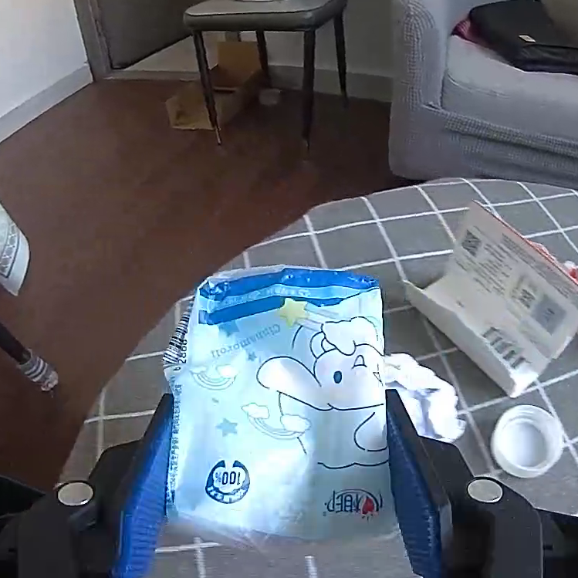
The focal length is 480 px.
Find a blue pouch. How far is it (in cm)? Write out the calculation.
Position in the image: (284, 406)
Edge pixels: (172, 403), (384, 403)
Size in the image = 384 - 172 = 212 px
Actual size ≈ 5.3 cm
Depth = focal length * actual size / size in the image = 480 * 5.3 / 212 = 12.0 cm
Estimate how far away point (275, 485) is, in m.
0.100
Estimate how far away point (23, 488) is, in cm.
41.2
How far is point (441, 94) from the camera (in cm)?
87.5
